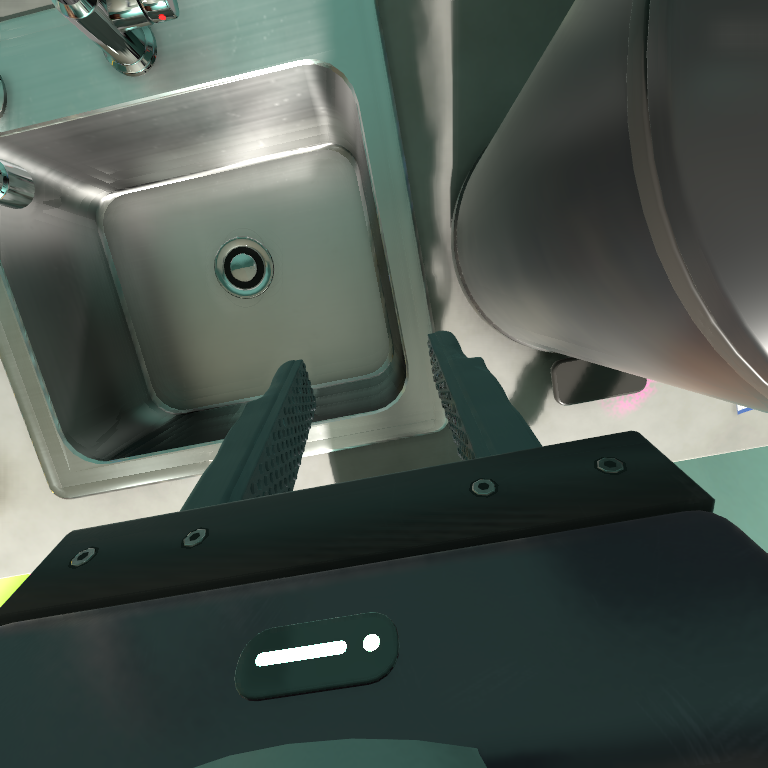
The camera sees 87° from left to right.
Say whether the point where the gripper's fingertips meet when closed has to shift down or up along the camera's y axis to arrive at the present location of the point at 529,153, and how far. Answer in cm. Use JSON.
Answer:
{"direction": "up", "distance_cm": 10.4}

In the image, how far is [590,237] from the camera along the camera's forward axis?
0.508ft

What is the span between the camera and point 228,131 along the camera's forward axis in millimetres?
505

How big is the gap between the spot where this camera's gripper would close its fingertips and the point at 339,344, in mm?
459

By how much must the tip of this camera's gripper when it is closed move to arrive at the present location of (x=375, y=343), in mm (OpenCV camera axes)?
(-7, -57, 450)

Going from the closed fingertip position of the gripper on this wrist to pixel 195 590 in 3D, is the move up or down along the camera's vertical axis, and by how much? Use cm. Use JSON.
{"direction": "down", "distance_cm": 3.7}

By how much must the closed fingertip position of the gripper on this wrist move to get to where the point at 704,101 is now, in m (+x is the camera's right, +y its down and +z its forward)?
(0.079, -0.058, -0.094)

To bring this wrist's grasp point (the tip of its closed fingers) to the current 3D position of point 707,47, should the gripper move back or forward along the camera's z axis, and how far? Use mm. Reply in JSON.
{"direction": "back", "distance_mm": 96}

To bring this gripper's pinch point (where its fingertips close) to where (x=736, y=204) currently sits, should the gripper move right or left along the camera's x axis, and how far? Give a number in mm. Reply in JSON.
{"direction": "right", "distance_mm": 88}

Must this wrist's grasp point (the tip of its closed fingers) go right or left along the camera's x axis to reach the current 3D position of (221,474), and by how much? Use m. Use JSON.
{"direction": "left", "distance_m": 0.036}

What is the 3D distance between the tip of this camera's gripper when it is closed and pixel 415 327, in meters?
0.28

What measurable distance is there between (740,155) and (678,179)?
1.2 cm

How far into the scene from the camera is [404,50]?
40.8 cm

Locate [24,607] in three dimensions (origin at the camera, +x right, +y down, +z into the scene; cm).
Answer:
(-5.7, 3.5, 6.4)

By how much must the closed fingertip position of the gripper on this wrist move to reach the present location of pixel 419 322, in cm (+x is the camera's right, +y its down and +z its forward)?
(4.6, -6.3, 27.1)

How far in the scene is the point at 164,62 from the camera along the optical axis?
413mm

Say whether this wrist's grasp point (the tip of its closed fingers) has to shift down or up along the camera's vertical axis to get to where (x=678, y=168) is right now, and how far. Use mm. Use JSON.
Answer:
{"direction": "up", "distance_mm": 46}

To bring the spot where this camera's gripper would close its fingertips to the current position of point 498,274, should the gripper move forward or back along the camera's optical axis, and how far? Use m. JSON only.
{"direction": "forward", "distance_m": 0.110}

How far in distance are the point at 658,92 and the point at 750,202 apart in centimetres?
3.4

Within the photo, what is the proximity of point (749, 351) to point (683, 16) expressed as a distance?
0.270ft
